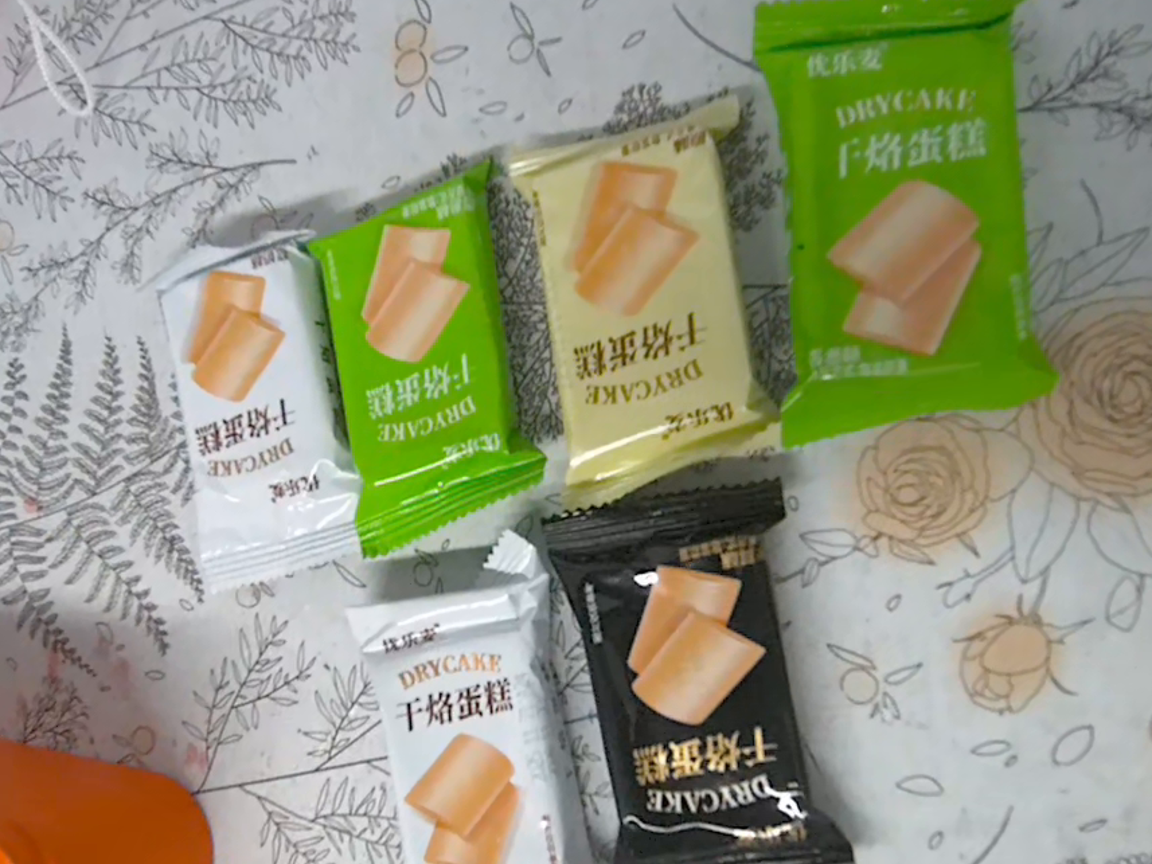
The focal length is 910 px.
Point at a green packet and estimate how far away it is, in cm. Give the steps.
Position in the image: (893, 73)
Opposite edges: (791, 223), (1023, 206)
Size in the image = sqrt((1023 - 791)**2 + (223 - 206)**2) = 233 px
Actual size ~ 4.4 cm
Distance = focal length * actual size / size in the image = 910 * 4.4 / 233 = 17.2 cm
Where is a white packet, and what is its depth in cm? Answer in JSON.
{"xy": [274, 470], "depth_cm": 23.9}
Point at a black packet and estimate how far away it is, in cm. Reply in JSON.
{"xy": [722, 828], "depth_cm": 19.7}
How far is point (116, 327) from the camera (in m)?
0.28
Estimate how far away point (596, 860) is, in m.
0.22
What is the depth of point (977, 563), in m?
0.19
